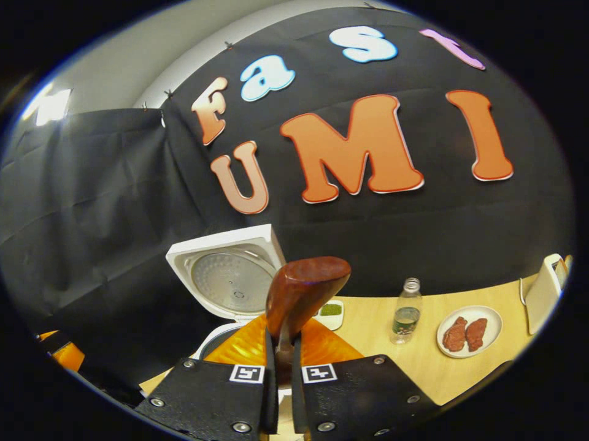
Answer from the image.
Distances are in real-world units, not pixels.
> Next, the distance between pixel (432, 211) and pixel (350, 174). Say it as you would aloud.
Two hundred sixty-nine millimetres.
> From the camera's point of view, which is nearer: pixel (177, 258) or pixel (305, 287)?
Pixel (305, 287).
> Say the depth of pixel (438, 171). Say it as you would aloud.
Four hundred eight millimetres.
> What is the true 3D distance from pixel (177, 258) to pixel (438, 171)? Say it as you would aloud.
Six hundred sixty-seven millimetres.
